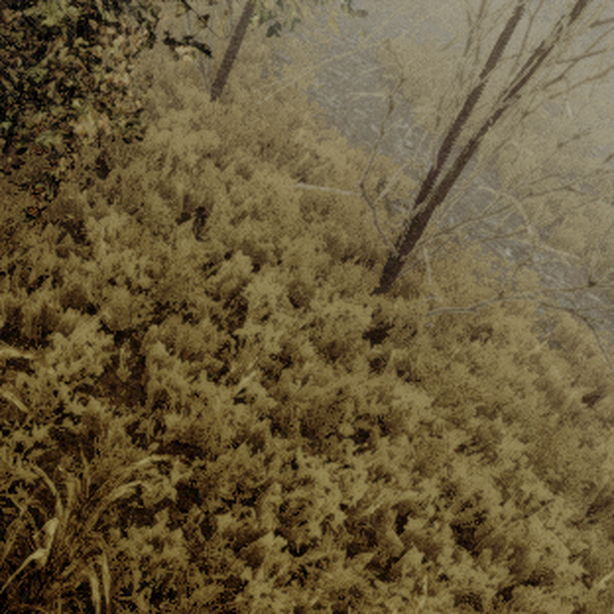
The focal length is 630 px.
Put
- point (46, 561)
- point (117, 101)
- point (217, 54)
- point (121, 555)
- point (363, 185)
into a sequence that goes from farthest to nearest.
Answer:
point (217, 54), point (363, 185), point (117, 101), point (121, 555), point (46, 561)

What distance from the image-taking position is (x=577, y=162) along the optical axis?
14.3 m

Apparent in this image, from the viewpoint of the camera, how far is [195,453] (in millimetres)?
4771

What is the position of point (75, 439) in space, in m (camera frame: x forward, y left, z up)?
(4.37, 1.69, -0.96)

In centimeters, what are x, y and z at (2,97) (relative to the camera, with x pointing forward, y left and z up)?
(497, 253, 174)

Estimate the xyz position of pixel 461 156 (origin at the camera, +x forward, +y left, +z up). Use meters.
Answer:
(5.90, -1.35, 1.35)

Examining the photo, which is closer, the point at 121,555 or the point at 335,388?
the point at 121,555

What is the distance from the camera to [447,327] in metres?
7.52

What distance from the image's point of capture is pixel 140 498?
4286 millimetres

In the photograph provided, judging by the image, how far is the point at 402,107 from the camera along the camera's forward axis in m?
12.8

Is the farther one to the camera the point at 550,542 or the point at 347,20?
the point at 347,20

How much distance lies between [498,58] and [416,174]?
4323 mm

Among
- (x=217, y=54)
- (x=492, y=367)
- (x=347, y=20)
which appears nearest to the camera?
(x=492, y=367)

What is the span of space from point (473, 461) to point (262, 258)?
298 cm

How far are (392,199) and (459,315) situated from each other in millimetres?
2726

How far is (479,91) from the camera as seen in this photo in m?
6.47

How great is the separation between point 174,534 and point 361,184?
3.32 meters

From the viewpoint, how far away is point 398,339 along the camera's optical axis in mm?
6780

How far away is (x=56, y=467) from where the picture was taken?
4.15 metres

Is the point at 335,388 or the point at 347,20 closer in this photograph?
the point at 335,388

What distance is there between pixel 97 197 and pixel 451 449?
13.4ft

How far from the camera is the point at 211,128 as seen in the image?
7727 mm

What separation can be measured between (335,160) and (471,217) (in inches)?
108
